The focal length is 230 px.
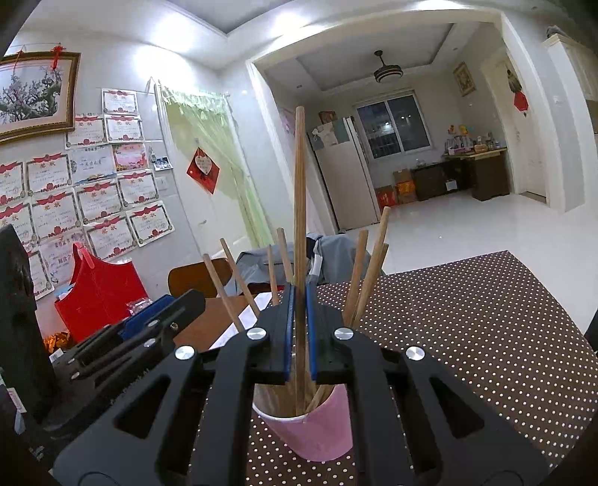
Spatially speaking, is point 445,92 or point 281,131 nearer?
point 281,131

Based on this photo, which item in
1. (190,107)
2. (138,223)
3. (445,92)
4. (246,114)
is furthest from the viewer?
(445,92)

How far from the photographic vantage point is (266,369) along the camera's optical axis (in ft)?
0.216

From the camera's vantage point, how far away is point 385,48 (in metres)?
2.418

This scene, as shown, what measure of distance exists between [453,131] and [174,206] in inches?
182.34

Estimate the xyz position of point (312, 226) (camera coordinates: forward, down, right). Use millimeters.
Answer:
(2447, -45, 162)

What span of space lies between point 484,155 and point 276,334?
362.6 centimetres

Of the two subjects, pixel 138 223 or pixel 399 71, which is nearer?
pixel 138 223

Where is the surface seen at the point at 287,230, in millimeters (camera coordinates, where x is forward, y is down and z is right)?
(2313, -9, -97)

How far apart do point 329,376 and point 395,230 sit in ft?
10.071

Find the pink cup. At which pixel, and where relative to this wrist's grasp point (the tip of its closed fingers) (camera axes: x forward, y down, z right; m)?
(318, 429), offset (0.001, 0.118, 0.015)

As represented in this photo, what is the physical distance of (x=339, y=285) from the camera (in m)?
0.526

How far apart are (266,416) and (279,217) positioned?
218.8cm

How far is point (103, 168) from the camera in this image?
833 millimetres

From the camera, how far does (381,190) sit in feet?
13.654

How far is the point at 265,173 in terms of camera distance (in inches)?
86.84

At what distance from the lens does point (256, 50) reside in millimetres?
1821

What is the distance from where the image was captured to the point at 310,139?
3.393 m
